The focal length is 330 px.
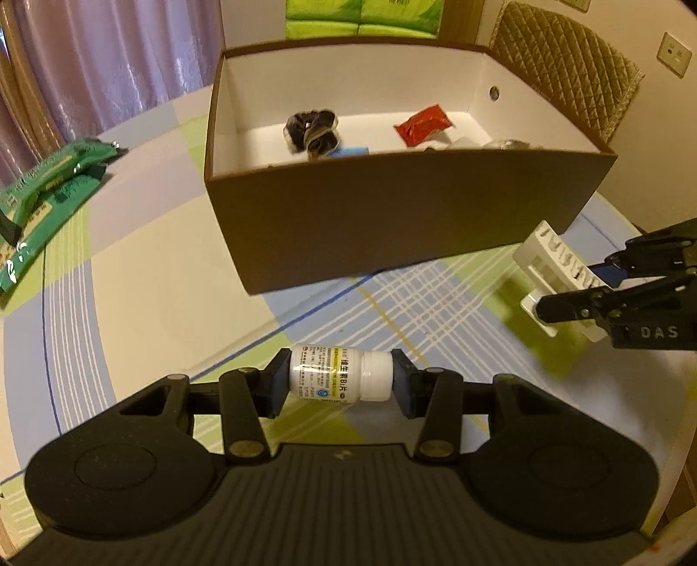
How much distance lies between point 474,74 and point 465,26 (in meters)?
0.570

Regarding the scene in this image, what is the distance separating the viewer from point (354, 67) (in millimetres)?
325

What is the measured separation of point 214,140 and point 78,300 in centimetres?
20.4

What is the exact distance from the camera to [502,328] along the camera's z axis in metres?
0.237

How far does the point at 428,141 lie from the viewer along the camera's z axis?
0.362 m

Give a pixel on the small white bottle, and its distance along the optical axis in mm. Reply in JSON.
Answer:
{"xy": [340, 378], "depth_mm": 131}

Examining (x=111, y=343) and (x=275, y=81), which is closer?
(x=111, y=343)

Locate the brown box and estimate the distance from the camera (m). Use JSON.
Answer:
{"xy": [392, 217], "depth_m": 0.206}

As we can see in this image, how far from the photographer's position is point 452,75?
355 millimetres

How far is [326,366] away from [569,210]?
0.282 meters

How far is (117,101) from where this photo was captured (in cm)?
90.2

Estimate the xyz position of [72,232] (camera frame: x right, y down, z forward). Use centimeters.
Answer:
(-30.6, -5.1, 26.9)

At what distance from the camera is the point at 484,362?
0.221m

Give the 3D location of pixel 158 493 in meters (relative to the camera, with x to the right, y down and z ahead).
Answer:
(-0.034, 0.040, 0.042)

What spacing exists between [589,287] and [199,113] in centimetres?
49.6

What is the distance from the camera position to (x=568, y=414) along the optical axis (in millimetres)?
62

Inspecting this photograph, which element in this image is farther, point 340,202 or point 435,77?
point 435,77

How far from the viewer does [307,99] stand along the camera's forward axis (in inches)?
13.76

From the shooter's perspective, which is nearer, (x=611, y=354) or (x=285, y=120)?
(x=611, y=354)
